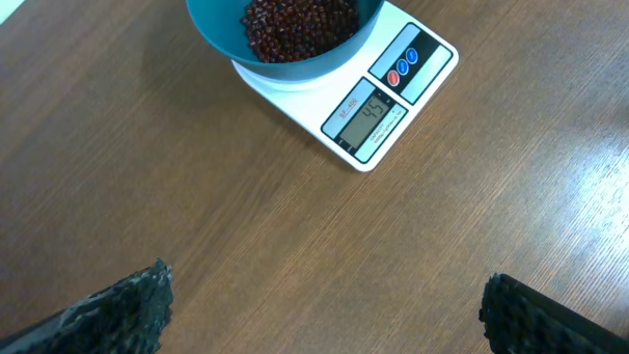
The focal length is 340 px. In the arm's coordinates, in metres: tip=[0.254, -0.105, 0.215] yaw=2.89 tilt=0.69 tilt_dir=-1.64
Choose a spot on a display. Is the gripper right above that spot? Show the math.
Display: pixel (375, 108)
Where the gripper would land: (367, 260)
Offset right in the picture ≈ 0.010 m
Offset up in the picture ≈ 0.141 m
Picture right, in the arm's axes = (cos(yaw), sin(yaw)) = (cos(2.89), sin(2.89)) = (-0.969, 0.249)
Picture up, in the arm's axes = (-sin(yaw), cos(yaw)) = (-0.249, -0.969)
Move = offset right * picture right + offset up * picture up = 0.010 * (-0.969, 0.249) + 0.141 * (-0.249, -0.969) = (-0.045, -0.134) m
New position = tip + move = (0.254, -0.105) + (-0.045, -0.134) = (0.209, -0.239) m
Length of the move = sqrt((-0.045)^2 + (-0.134)^2) = 0.141 m
Lined up (within 0.02 m)? 0.141 >= 0.02, so no
